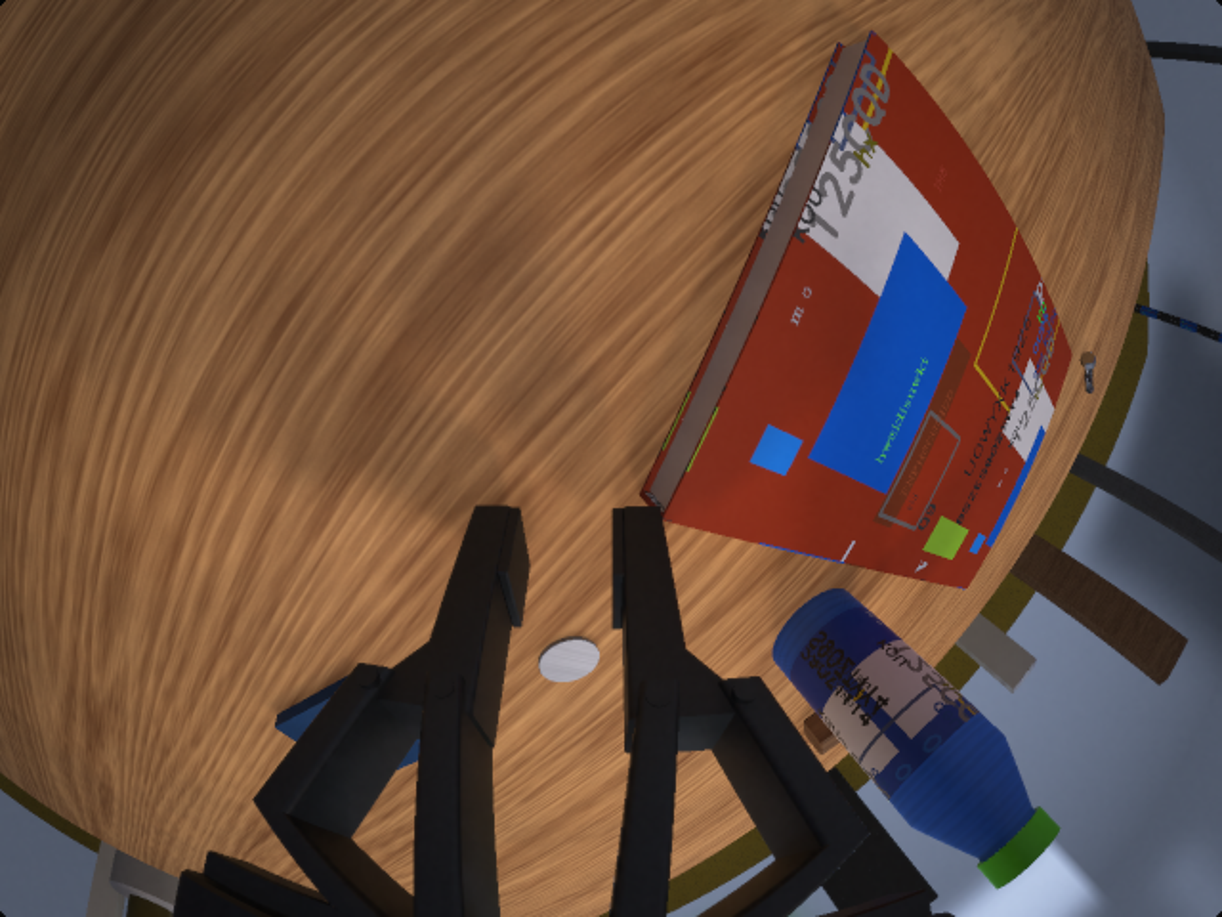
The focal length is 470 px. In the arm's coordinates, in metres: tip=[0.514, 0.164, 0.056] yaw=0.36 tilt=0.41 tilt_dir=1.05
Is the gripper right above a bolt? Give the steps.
Bolt: at (1087, 363)
Where the gripper would land: (557, 514)
Offset right in the picture ≈ 0.385 m
Offset up in the picture ≈ 0.045 m
Picture right, in the arm's axes = (cos(yaw), sin(yaw)) = (cos(0.36), sin(0.36)) = (0.936, 0.352)
Picture up, in the arm's axes = (-sin(yaw), cos(yaw)) = (-0.352, 0.936)
Move = offset right * picture right + offset up * picture up = 0.385 * (0.936, 0.352) + 0.045 * (-0.352, 0.936) = (0.345, 0.178) m
New position = tip + move = (0.514, 0.164) + (0.345, 0.178) = (0.859, 0.342) m
Length of the move = sqrt(0.345^2 + 0.178^2) = 0.388 m
Lined up (within 0.02 m)? 0.388 >= 0.02, so no
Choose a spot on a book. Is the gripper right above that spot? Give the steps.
Book: at (871, 348)
Where the gripper would land: (557, 514)
Offset right in the picture ≈ 0.092 m
Offset up in the picture ≈ 0.048 m
Picture right, in the arm's axes = (cos(yaw), sin(yaw)) = (cos(0.36), sin(0.36)) = (0.936, 0.352)
Picture up, in the arm's axes = (-sin(yaw), cos(yaw)) = (-0.352, 0.936)
Move = offset right * picture right + offset up * picture up = 0.092 * (0.936, 0.352) + 0.048 * (-0.352, 0.936) = (0.069, 0.077) m
New position = tip + move = (0.514, 0.164) + (0.069, 0.077) = (0.583, 0.241) m
Length of the move = sqrt(0.069^2 + 0.077^2) = 0.103 m
Lined up (within 0.02 m)? 0.103 >= 0.02, so no
